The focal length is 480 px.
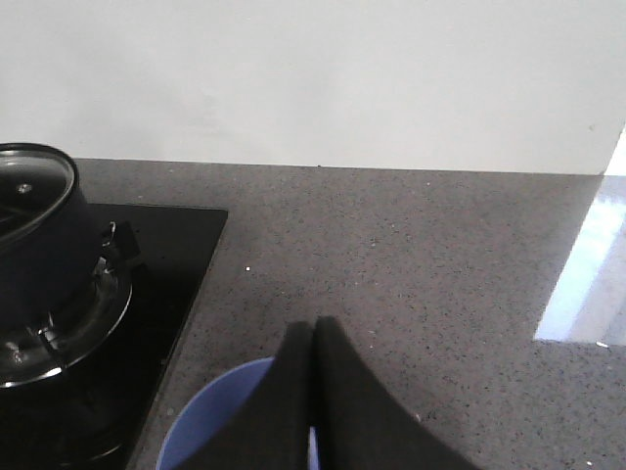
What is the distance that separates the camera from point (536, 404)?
39.7 centimetres

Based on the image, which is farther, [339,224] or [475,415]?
[339,224]

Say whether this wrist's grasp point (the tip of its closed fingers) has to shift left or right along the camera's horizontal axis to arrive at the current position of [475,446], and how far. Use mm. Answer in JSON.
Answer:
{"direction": "right", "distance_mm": 122}

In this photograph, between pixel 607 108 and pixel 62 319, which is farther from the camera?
pixel 607 108

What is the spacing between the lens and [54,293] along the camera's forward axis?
0.398 m

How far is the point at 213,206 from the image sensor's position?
60.6cm

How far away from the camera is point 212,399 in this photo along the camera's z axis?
0.345m

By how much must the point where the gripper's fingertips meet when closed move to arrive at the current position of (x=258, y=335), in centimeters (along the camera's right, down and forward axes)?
(-5.6, 7.4, 34.1)

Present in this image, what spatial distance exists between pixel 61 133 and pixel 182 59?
0.231 m

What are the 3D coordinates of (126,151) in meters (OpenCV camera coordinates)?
(-0.271, -0.105, 0.685)

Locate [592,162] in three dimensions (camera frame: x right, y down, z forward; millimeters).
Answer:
(345, -79, 606)

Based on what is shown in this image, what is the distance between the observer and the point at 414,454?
63 mm

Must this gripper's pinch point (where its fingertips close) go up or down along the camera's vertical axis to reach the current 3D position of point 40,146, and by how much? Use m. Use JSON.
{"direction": "up", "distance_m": 0.105}

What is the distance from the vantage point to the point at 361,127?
0.613 metres

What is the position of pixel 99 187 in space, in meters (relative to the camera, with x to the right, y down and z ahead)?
(-0.290, -0.050, 0.643)

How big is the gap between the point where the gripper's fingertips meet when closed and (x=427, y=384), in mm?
329

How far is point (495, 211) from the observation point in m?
0.575

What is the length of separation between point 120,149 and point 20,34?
17.8cm

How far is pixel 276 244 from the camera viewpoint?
1.809 ft

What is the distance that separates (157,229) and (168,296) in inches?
4.24

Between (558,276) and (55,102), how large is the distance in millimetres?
654

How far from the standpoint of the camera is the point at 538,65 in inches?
20.93

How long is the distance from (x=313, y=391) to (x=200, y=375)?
0.369 m

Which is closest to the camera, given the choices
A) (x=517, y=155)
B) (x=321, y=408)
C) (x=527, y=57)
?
(x=321, y=408)

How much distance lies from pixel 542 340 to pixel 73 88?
2.045 feet

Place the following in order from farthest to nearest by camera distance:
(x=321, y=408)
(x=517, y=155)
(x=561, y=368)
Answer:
(x=517, y=155), (x=561, y=368), (x=321, y=408)
